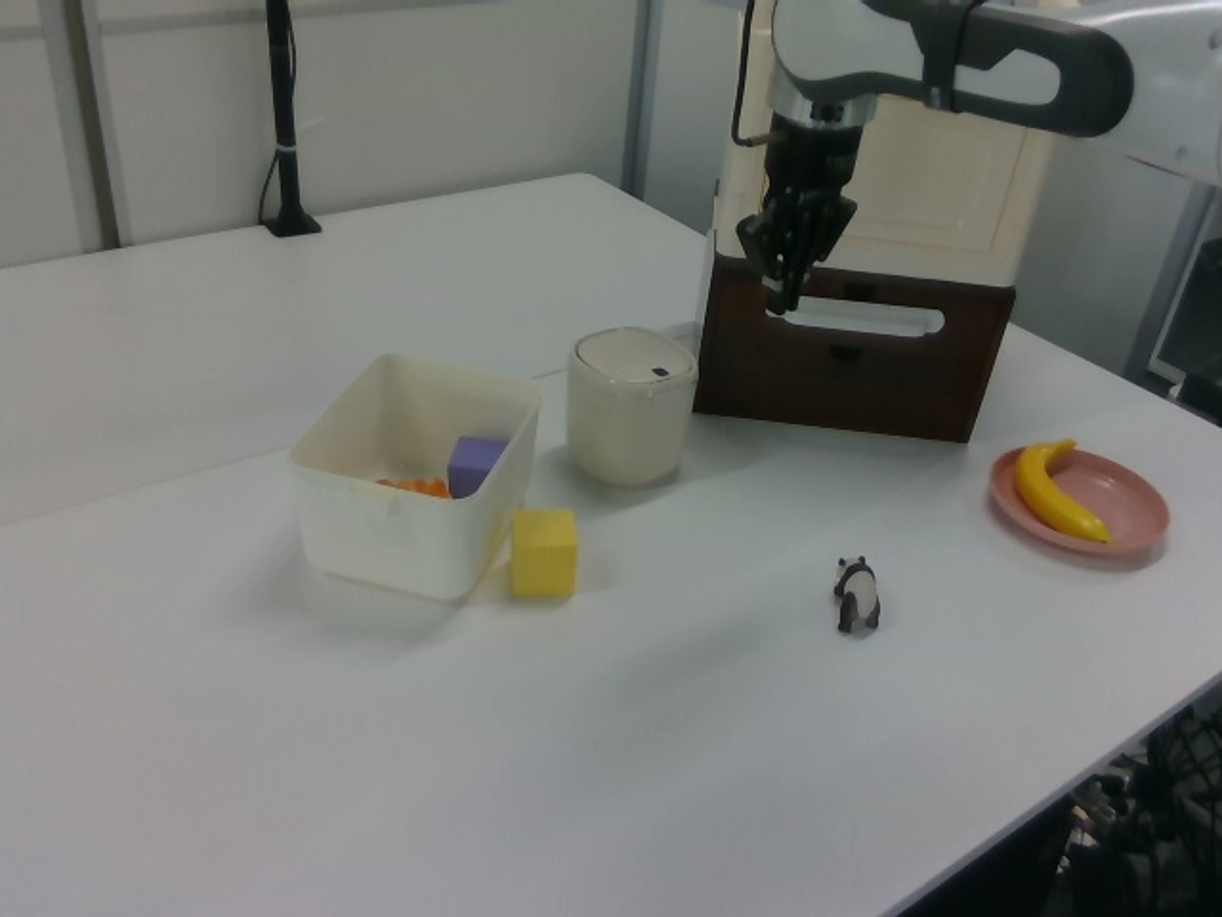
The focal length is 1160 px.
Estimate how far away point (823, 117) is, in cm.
89.4
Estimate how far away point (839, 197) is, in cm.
100.2
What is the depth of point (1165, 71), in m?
0.63
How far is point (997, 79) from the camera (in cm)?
68.0
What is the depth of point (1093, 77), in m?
0.65
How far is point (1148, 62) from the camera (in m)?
0.64
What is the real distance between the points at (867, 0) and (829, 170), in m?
0.22
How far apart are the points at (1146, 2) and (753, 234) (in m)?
0.37
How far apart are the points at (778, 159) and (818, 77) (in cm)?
17.7
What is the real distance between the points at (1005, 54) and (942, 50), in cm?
4.1
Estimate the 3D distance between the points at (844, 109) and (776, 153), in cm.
7.0
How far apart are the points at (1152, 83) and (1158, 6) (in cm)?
4.4
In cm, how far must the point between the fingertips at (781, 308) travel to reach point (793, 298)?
1.4
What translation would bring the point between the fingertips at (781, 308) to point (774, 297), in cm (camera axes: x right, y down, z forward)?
-1.0, -0.7, -2.4
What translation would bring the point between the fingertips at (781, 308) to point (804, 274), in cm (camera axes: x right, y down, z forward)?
1.7, -2.8, -2.1
